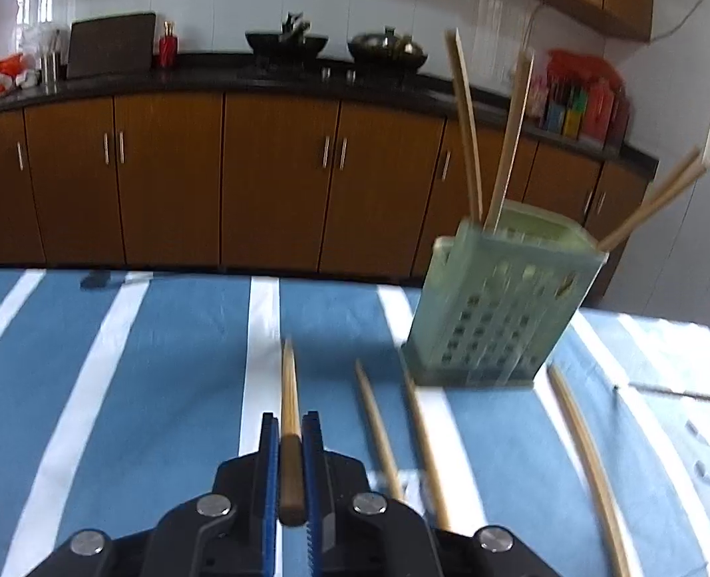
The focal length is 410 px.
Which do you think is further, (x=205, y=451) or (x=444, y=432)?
(x=444, y=432)

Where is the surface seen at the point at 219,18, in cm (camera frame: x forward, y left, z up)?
(144.6, 53.1, 120.7)

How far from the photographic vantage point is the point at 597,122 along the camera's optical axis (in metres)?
1.583

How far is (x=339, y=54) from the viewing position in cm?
163.5

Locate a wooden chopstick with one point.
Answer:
(289, 384)

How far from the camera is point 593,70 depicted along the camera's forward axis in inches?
62.52

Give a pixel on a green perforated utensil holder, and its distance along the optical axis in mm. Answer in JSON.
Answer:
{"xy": [498, 305], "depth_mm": 286}

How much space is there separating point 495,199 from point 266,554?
0.728 feet

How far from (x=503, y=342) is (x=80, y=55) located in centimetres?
196.5

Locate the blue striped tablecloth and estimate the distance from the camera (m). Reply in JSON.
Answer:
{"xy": [26, 424], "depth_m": 0.202}

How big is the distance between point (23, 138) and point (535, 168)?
192.9 centimetres

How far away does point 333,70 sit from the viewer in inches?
55.35

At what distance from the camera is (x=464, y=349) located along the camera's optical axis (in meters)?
0.309

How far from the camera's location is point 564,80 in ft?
5.550

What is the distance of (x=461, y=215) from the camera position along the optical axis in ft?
5.078

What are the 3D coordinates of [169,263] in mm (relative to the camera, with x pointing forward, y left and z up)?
(1444, 701, 107)

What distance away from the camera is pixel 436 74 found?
175.2 cm

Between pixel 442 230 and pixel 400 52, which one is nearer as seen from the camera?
pixel 400 52

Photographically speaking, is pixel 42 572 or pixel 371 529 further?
pixel 371 529

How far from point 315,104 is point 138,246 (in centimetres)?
82.7
